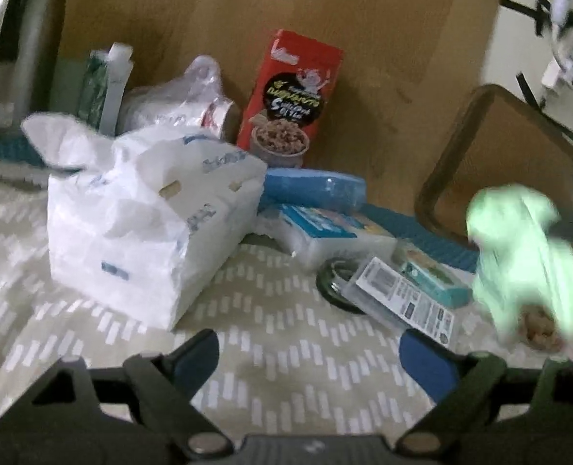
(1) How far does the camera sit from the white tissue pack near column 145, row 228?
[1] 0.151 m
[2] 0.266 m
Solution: 1
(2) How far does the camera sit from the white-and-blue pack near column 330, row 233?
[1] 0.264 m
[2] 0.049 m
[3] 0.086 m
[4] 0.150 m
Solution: 1
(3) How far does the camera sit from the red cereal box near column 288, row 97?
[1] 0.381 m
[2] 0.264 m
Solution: 1
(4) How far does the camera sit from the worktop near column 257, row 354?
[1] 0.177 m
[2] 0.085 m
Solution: 1
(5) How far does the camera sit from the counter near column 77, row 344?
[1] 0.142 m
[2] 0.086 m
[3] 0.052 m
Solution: 1
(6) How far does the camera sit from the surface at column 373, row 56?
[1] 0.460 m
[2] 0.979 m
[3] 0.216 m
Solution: 1
